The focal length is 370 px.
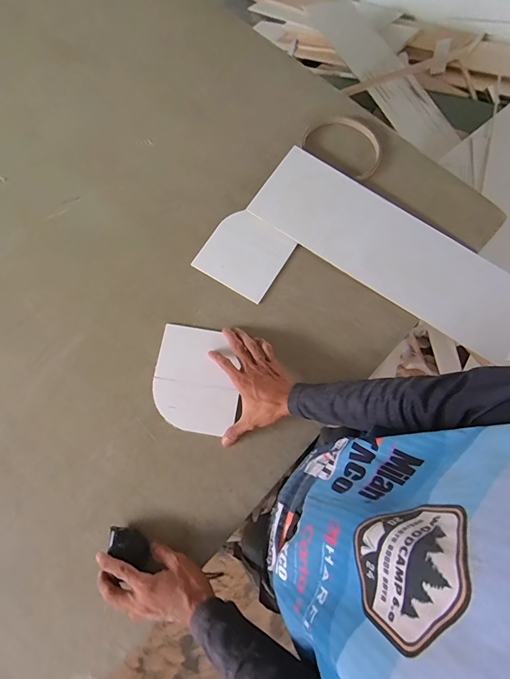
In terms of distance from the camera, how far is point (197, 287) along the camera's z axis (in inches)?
27.53

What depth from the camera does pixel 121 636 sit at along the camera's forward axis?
0.55m

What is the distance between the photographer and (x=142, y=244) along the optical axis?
2.336 ft

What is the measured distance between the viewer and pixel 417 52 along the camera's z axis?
1.49m

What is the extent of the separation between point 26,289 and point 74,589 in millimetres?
502

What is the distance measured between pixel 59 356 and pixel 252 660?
1.722 feet

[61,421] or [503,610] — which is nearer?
[503,610]

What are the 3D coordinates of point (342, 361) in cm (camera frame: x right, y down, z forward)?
(15.6, 4.0, 67.2)

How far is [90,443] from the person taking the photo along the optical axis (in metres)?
0.60

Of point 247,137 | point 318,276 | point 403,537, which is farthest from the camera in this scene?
point 247,137

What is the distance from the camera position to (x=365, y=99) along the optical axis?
4.342 feet

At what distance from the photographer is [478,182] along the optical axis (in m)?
1.30

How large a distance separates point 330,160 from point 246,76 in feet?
0.87

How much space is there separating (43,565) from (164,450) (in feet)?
0.79

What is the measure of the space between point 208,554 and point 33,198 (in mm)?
719

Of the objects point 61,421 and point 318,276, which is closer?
point 61,421

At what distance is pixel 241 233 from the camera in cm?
72.1

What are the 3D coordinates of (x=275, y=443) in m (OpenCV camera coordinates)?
(0.034, 0.174, 0.627)

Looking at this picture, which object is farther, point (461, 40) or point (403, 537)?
point (461, 40)

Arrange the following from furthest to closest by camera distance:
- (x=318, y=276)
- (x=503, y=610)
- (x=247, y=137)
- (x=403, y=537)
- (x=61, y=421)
(x=247, y=137)
(x=318, y=276)
(x=61, y=421)
(x=403, y=537)
(x=503, y=610)

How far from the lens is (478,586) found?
226mm

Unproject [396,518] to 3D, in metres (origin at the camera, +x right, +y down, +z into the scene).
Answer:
(0.122, 0.154, 0.323)

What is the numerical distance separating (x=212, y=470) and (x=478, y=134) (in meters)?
1.31
